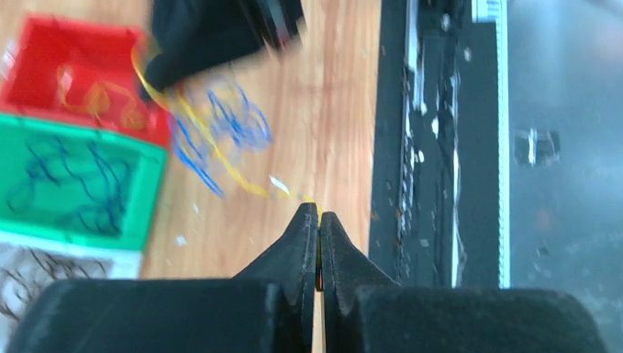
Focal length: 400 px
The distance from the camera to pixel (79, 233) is 0.42 meters.
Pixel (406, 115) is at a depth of 0.50 meters.
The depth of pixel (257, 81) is 0.51 meters.
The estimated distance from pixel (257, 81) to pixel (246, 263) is 0.23 meters.
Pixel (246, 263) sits 0.48 meters from the camera.
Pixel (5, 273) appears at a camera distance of 0.46 meters.
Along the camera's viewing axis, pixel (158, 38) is 0.21 meters out.
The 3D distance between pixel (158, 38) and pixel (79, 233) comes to 0.30 meters.
